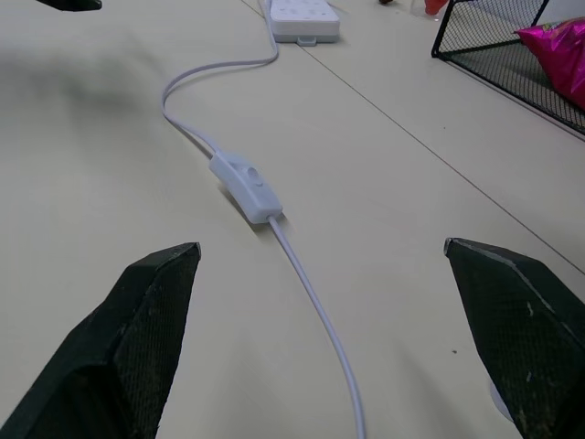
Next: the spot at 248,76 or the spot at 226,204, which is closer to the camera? spot at 226,204
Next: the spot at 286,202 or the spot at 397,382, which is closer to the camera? spot at 397,382
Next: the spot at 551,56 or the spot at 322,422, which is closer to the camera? spot at 322,422
